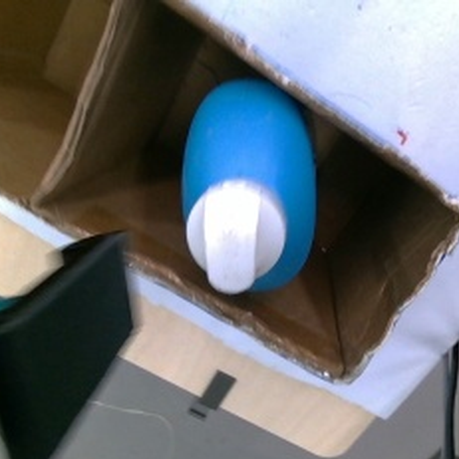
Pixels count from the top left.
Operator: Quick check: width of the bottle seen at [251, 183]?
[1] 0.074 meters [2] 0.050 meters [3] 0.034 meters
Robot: 2
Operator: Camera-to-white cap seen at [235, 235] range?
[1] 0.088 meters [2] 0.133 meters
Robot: 2
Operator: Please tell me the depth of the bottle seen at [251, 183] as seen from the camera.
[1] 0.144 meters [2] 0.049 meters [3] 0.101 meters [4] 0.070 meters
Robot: 1
